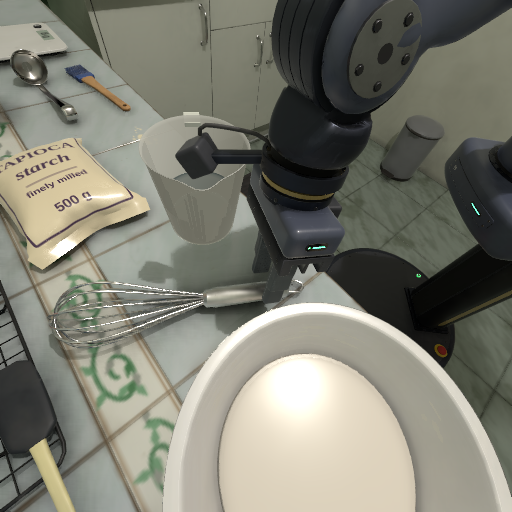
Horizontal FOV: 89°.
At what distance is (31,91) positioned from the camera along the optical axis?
1.743 feet

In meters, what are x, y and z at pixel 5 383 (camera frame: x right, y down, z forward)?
(-0.226, 0.115, 0.236)

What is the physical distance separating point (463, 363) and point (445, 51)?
179.6cm

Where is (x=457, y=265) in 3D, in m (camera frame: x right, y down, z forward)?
(0.672, 0.032, 0.870)

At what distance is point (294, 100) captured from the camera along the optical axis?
0.18m

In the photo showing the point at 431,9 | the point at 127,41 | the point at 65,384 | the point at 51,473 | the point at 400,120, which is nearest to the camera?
the point at 431,9

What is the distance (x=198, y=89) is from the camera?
136.7cm

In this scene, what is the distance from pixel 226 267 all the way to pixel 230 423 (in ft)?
0.60

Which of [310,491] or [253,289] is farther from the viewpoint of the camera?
[253,289]

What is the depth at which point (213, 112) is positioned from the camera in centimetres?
152.5

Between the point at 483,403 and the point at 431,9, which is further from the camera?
the point at 483,403

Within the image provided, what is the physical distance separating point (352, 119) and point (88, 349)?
32.8 centimetres

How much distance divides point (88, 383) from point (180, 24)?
140.9 cm

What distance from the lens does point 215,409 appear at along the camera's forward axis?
220 mm

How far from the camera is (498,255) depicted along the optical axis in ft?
1.54

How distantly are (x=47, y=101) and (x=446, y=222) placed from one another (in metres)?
2.09

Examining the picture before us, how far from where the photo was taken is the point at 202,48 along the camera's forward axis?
48.75 inches

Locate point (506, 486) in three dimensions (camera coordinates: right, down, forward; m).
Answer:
(0.176, 0.162, 0.184)

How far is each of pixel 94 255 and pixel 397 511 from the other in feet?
1.35

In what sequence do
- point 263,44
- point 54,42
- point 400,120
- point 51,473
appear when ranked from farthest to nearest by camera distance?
1. point 400,120
2. point 263,44
3. point 54,42
4. point 51,473

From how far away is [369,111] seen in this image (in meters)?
0.16

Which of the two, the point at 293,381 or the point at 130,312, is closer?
the point at 293,381

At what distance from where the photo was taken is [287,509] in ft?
0.68
